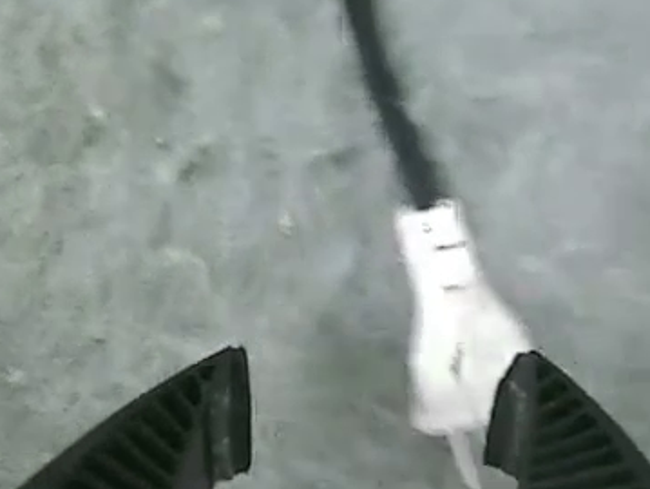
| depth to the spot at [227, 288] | 0.147 metres |
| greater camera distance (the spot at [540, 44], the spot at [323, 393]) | the spot at [323, 393] |
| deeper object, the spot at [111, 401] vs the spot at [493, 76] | the spot at [111, 401] |
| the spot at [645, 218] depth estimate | 0.140 metres |
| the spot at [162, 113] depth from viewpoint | 0.133 metres |
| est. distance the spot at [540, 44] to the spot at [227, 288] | 0.068 metres |
